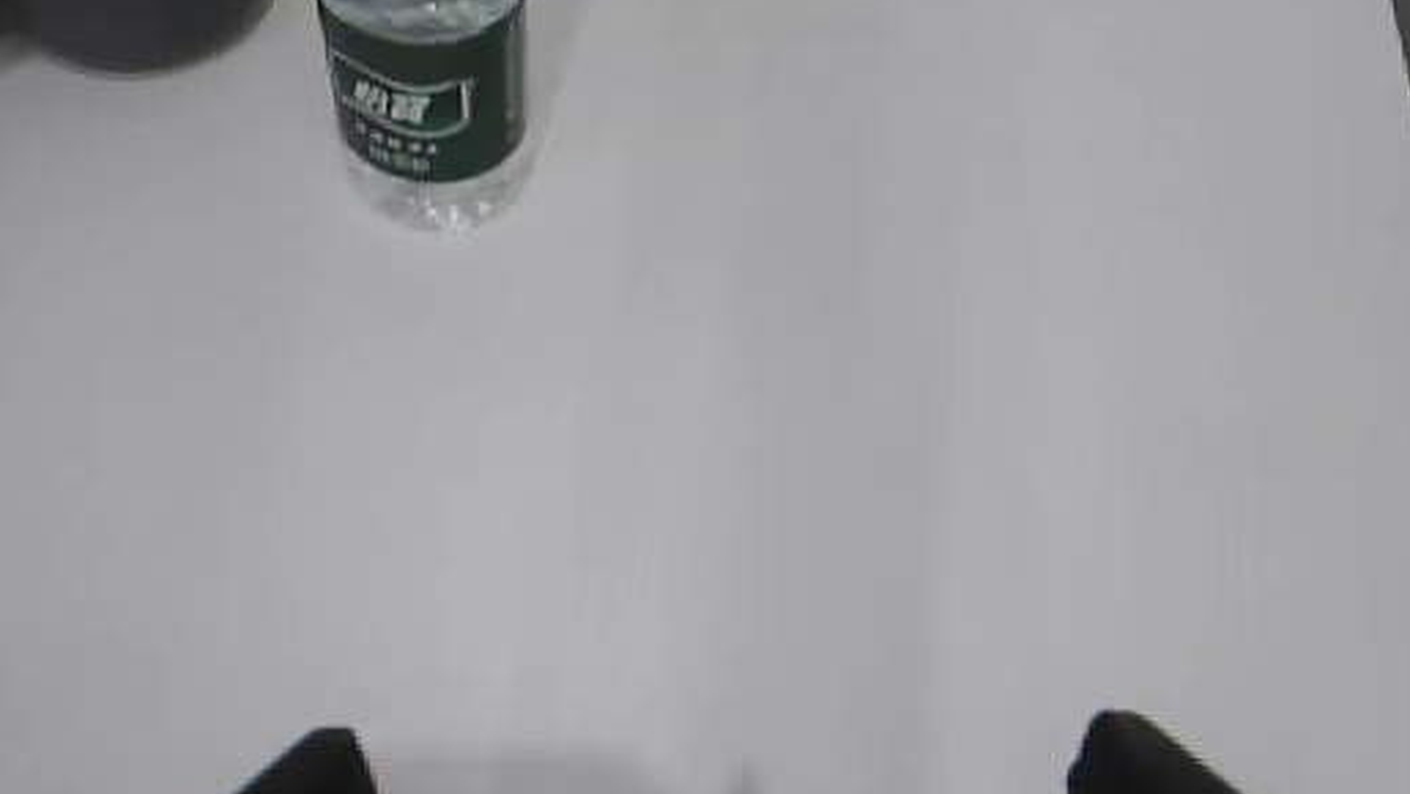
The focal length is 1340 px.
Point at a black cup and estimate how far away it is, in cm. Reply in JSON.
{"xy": [124, 9], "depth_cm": 39.8}
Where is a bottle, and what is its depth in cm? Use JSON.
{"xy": [423, 17], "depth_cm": 33.9}
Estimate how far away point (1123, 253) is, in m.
0.42
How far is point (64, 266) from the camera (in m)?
0.39
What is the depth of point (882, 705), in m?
0.34
